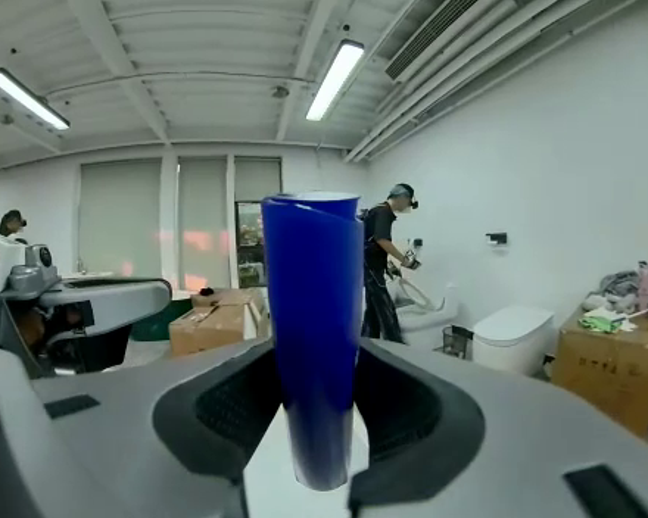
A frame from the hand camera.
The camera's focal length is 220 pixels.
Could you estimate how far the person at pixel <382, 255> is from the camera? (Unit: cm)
It's 189.2 cm away.
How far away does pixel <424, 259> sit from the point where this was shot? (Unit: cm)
Looks like 267.3 cm.
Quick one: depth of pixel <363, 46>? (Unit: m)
Its depth is about 1.201 m.
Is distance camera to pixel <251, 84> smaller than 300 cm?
Yes
